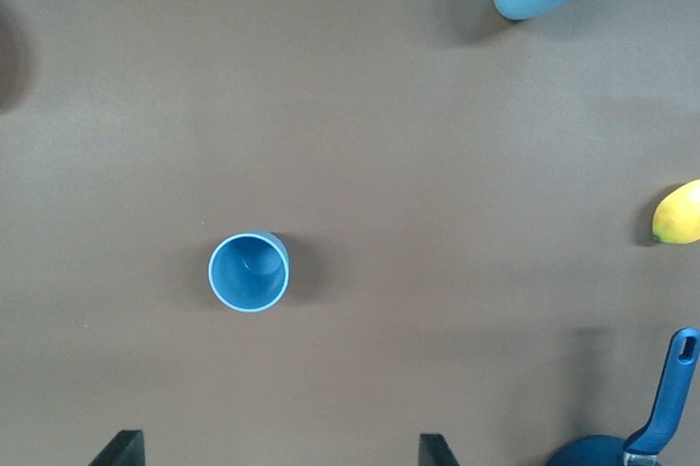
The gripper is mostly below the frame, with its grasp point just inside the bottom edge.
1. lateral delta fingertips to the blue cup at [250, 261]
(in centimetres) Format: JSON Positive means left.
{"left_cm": 6.4}
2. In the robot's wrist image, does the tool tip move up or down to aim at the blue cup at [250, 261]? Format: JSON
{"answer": "up"}
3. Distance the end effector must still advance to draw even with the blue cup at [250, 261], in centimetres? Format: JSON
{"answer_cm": 39.7}
